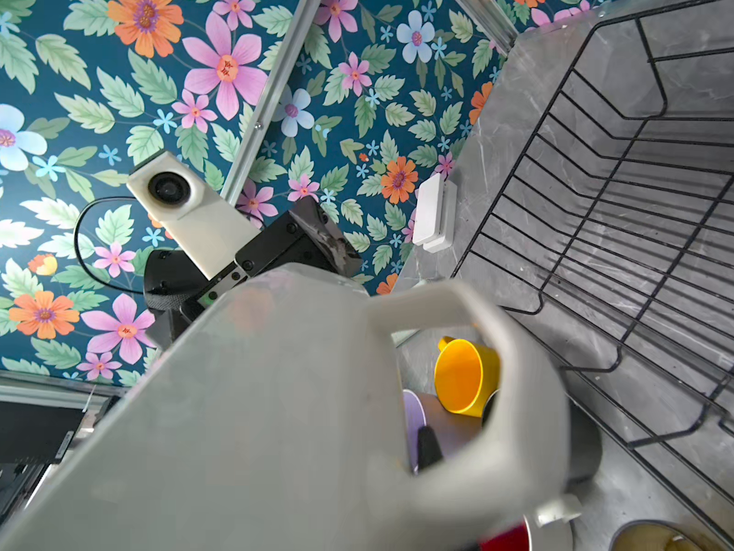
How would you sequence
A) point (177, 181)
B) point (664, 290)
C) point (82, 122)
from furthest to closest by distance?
point (82, 122) > point (664, 290) > point (177, 181)

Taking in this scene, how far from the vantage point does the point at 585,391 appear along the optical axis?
1.061ft

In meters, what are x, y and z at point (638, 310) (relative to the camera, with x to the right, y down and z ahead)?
(0.291, 0.035, 0.299)

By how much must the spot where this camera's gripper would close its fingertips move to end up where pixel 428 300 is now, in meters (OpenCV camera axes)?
(0.011, -0.040, 0.006)

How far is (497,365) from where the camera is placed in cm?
35.3

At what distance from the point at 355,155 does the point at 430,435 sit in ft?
2.154

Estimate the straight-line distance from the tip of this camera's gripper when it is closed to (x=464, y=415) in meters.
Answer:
0.319

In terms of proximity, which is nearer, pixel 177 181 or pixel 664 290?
pixel 177 181

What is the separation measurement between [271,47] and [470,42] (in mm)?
431

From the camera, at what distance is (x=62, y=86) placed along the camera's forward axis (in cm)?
52.5

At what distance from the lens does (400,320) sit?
0.344ft

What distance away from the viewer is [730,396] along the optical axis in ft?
0.746

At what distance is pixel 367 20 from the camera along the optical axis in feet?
1.966

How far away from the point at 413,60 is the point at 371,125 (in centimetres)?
15.7

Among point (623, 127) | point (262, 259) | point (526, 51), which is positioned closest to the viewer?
point (262, 259)

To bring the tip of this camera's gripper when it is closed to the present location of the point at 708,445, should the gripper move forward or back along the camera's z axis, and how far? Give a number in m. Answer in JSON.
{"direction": "forward", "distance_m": 0.137}

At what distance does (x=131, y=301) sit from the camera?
2.172ft

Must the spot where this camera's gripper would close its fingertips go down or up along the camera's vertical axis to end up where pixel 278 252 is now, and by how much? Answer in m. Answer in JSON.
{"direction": "up", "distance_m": 0.064}

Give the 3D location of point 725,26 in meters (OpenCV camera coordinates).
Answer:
(0.408, -0.267, 0.297)

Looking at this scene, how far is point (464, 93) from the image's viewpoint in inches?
27.70

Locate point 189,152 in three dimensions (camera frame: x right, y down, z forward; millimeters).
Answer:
(-319, -211, 598)

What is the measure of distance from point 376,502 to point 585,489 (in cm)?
36.0

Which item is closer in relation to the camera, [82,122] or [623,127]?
[623,127]

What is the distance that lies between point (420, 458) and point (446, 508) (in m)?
0.014

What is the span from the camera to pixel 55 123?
53.8 cm

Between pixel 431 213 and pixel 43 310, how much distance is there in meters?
0.725

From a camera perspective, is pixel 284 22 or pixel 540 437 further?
pixel 284 22
